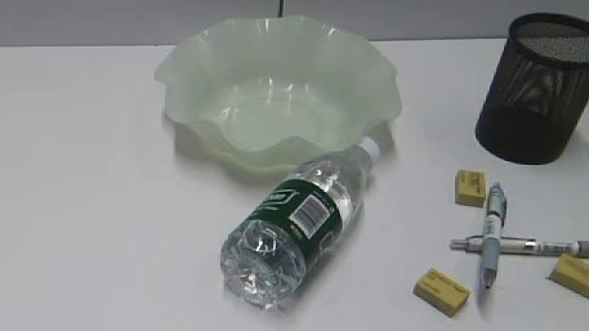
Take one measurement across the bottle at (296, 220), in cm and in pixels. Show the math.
Physical size ≈ 6.3 cm
Edges: (267, 195), (333, 252)
Size in the image = √((333 - 267)² + (252 - 195)²) = 87 px
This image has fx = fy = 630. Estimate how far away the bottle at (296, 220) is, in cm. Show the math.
Distance = focal length · physical size / size in the image = 630 · 6.3 / 87 = 45.6 cm
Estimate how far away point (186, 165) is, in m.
0.562
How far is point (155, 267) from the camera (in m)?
0.478
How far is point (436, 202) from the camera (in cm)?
52.8
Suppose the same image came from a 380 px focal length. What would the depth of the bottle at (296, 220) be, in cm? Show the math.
Distance = focal length · physical size / size in the image = 380 · 6.3 / 87 = 27.5 cm
